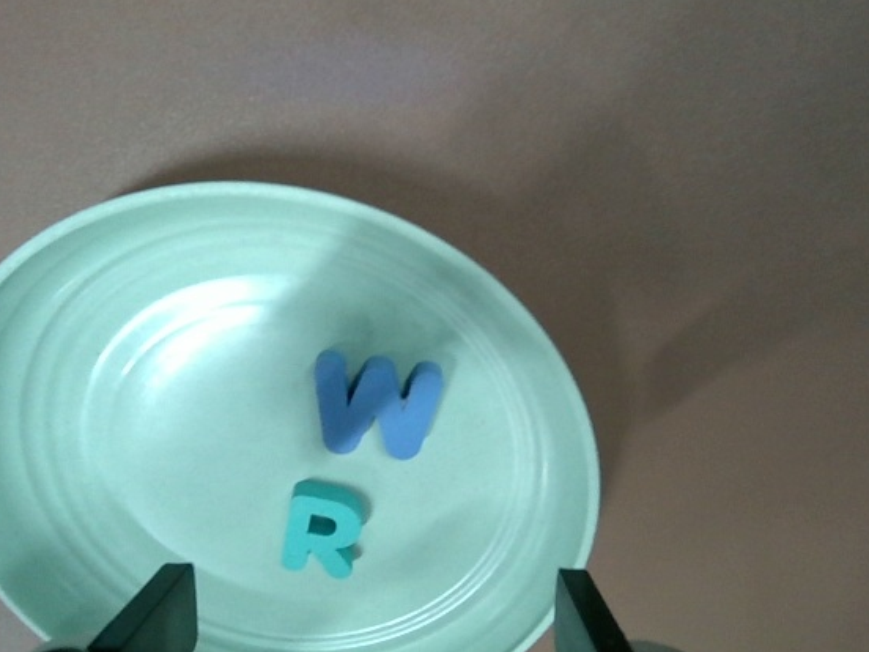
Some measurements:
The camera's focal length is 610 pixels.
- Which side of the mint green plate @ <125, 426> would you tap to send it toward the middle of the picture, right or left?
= left
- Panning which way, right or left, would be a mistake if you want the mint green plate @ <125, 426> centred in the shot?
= right
